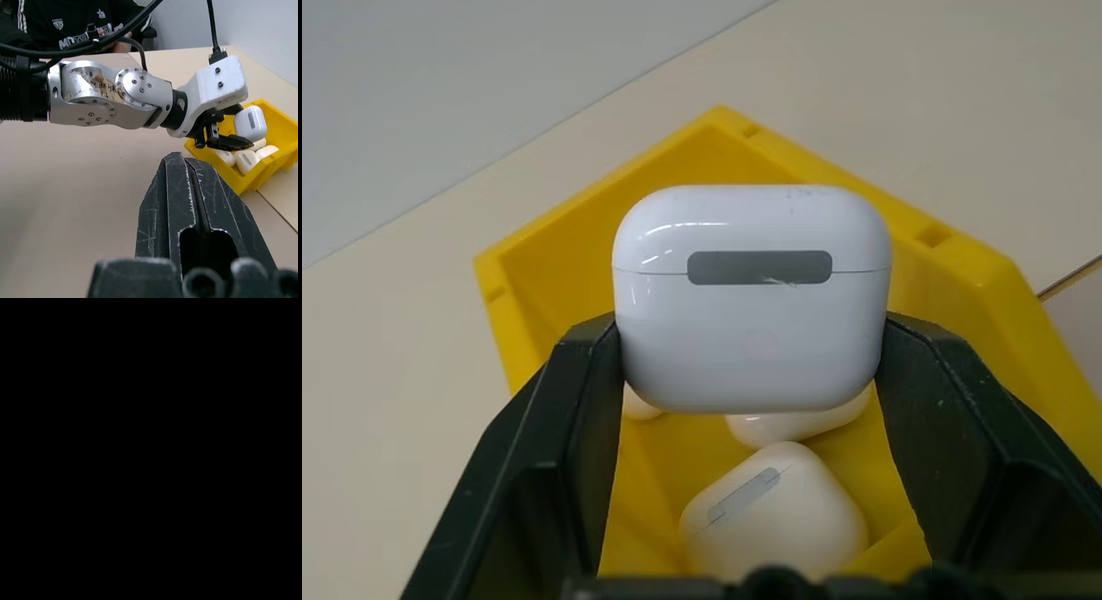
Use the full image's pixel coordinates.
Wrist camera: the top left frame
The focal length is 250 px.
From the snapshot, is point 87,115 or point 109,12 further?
point 109,12

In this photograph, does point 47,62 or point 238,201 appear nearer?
point 238,201

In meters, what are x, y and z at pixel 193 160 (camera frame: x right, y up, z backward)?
(0.016, -0.004, -0.085)

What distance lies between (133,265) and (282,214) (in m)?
0.361

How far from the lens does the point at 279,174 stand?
1.290 ft

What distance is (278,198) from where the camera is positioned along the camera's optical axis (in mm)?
360

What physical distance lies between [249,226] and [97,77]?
21.6 centimetres

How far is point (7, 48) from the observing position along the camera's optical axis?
0.691 feet

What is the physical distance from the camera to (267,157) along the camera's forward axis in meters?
0.318

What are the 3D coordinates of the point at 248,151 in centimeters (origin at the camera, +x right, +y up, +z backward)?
(16.5, -0.4, -39.5)

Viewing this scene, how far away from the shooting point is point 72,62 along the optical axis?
0.242 metres

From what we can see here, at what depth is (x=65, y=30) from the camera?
107.7 cm

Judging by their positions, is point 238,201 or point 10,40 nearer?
point 238,201

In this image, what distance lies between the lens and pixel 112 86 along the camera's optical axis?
0.247m

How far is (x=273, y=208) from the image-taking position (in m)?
0.349

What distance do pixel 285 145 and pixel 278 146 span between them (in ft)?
0.045

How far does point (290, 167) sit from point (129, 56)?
50.8cm

